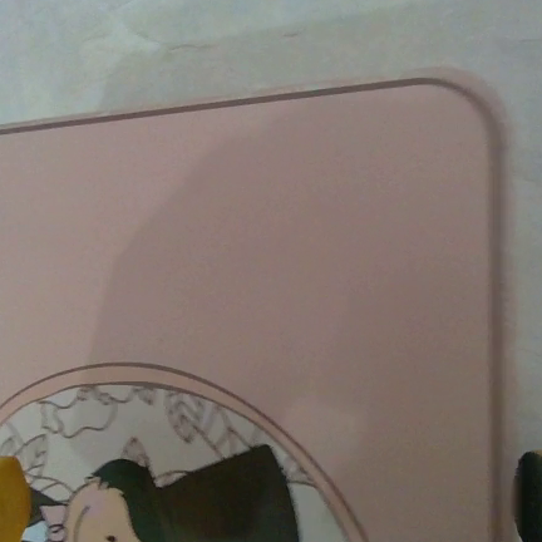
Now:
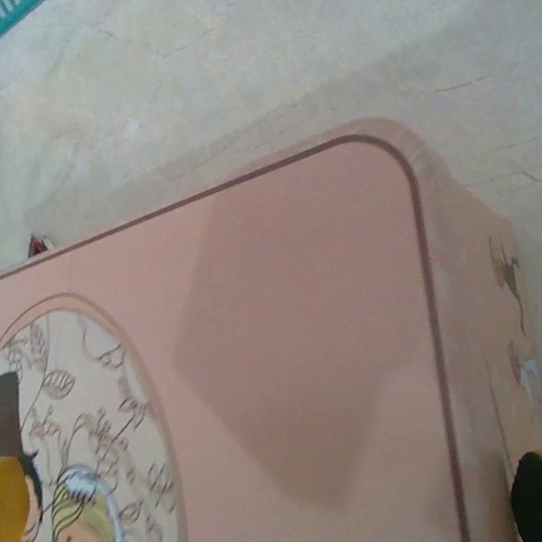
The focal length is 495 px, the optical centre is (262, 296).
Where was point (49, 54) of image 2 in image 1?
out of view
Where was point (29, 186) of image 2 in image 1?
out of view
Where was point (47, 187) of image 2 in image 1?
out of view
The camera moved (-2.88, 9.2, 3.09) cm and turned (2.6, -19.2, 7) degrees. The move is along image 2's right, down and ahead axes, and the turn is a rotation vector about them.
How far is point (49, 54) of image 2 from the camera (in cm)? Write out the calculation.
In image 1: out of view, so can't triangulate
Estimated depth ≈ 33.8 cm
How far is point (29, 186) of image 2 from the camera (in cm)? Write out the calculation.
In image 1: out of view, so can't triangulate
Estimated depth ≈ 34.3 cm
